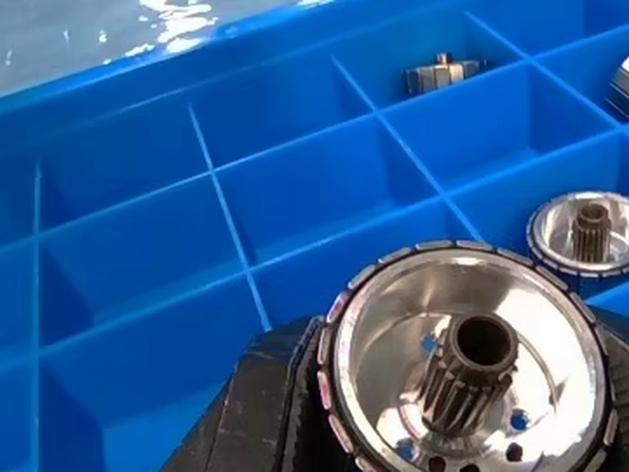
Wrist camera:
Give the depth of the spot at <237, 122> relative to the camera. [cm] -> The depth is 24.7cm.
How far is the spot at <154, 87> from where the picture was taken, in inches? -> 9.3in.
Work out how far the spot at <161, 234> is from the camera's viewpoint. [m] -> Looks like 0.209m.
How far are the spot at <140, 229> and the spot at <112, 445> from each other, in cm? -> That's roughly 6.3cm.
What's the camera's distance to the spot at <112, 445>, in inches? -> Somewhere near 6.9in.
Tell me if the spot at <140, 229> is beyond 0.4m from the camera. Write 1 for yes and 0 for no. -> 0
